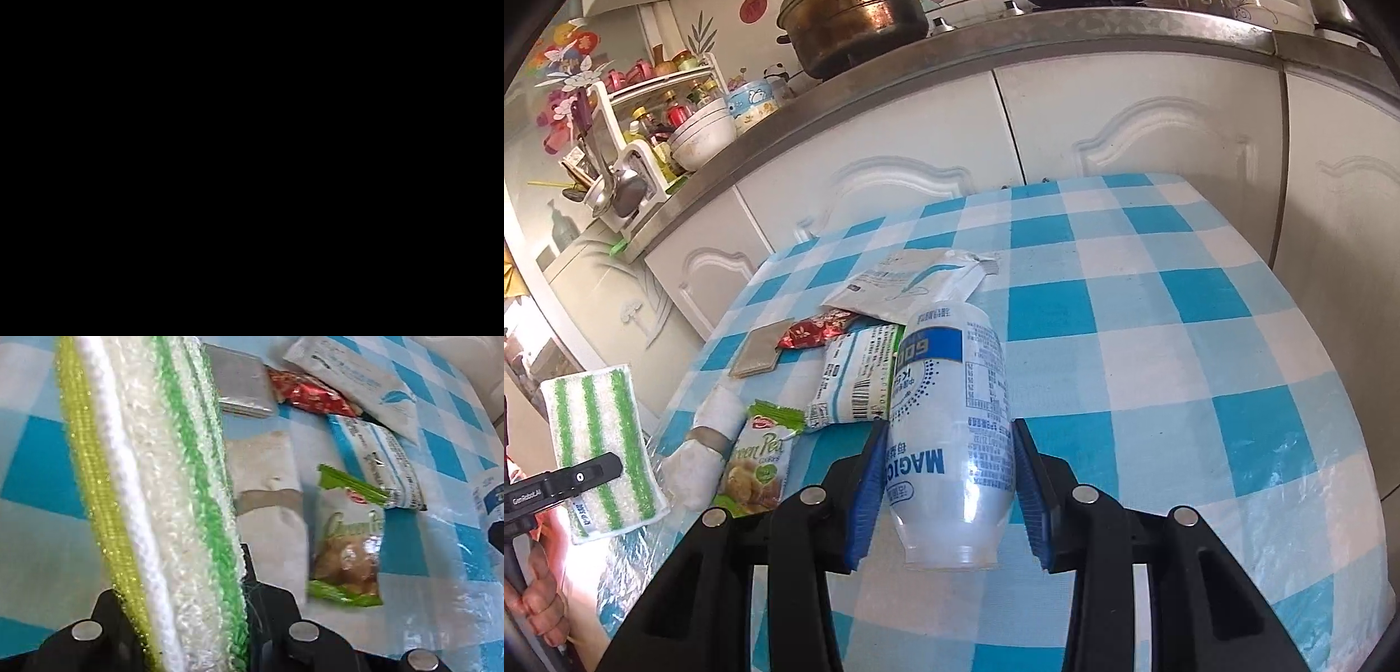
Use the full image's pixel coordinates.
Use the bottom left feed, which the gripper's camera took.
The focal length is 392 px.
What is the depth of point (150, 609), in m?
0.076
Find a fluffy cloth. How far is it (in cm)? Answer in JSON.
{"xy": [158, 514], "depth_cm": 7.8}
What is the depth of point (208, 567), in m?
0.082
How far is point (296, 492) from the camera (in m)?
0.198
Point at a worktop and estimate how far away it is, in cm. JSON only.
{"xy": [11, 502], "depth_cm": 17.5}
